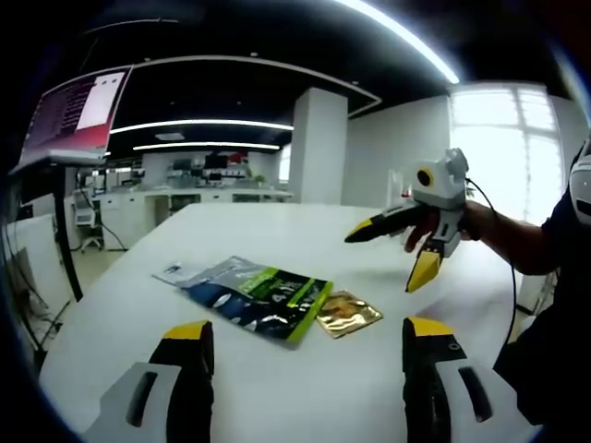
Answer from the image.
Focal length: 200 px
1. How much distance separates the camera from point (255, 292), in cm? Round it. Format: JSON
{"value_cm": 20}
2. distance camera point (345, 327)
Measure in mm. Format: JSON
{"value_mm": 160}
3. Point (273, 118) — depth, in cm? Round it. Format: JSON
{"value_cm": 412}
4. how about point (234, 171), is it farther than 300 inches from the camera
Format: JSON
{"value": false}
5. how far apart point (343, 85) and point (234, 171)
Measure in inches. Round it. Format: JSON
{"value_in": 144}
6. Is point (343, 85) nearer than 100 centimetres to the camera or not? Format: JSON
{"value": false}
